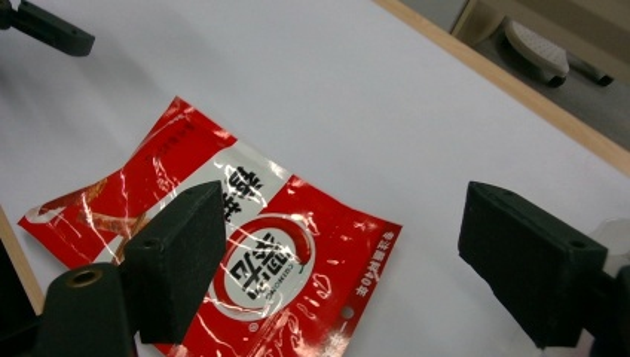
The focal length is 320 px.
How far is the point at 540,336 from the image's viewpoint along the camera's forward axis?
2.75 inches

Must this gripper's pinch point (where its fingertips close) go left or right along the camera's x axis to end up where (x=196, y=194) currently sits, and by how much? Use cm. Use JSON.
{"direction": "left", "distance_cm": 4.0}

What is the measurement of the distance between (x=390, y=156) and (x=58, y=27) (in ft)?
0.902

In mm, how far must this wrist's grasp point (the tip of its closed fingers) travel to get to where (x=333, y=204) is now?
153

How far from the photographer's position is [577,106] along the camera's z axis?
59.00 inches

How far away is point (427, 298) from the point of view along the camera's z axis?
0.238 m

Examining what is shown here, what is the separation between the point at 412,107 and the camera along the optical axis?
0.362 m

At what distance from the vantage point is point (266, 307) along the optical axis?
0.673 ft

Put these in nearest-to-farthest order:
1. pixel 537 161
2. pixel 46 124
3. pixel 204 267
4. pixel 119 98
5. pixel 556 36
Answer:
pixel 204 267 → pixel 46 124 → pixel 119 98 → pixel 537 161 → pixel 556 36

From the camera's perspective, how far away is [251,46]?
0.375 meters

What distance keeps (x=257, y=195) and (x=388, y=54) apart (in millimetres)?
275

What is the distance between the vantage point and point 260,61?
36.2 cm

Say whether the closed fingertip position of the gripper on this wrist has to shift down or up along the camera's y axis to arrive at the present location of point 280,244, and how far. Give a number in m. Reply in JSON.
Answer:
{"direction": "down", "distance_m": 0.039}

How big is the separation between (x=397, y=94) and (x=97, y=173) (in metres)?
0.305

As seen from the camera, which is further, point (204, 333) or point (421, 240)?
point (421, 240)

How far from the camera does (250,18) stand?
0.408 meters

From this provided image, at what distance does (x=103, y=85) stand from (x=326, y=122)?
21.4 centimetres

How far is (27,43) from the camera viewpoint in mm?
315

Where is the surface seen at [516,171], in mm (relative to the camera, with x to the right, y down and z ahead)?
(210, -8, 332)

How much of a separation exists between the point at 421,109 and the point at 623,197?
230mm

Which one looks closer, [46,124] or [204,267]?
[204,267]

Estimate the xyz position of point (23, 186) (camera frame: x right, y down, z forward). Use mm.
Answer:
(-211, 5, 232)

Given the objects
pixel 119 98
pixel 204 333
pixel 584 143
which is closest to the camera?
pixel 204 333

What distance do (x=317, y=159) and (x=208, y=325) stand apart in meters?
0.160

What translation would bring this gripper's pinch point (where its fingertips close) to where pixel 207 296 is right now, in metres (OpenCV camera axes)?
(-0.077, 0.067, 0.092)

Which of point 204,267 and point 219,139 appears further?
point 219,139

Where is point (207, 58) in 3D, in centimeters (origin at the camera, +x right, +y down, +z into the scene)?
(-11.6, -13.1, 34.9)
